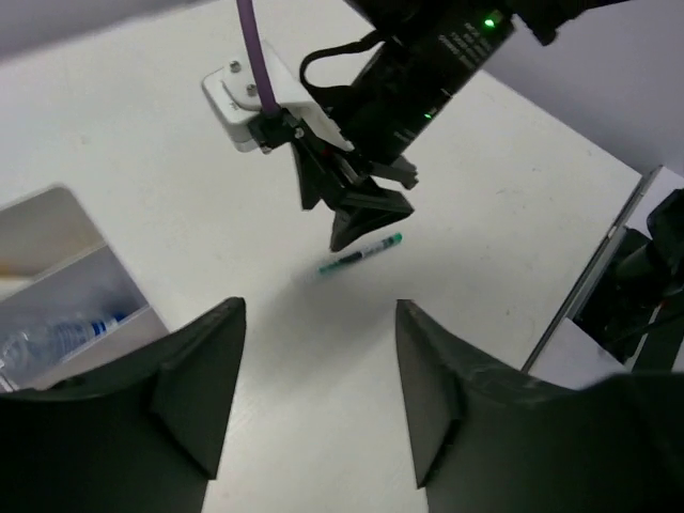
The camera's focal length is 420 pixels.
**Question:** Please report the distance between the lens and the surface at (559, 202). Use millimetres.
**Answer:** Approximately 583 millimetres

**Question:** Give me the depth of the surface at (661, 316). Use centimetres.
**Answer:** Approximately 50 centimetres

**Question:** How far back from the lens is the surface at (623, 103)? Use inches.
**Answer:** Approximately 26 inches

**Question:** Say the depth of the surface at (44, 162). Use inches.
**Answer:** Approximately 18 inches

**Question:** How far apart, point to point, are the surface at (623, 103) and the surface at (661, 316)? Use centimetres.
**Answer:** Approximately 36 centimetres

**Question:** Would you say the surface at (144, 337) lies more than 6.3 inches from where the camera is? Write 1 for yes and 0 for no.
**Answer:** 1

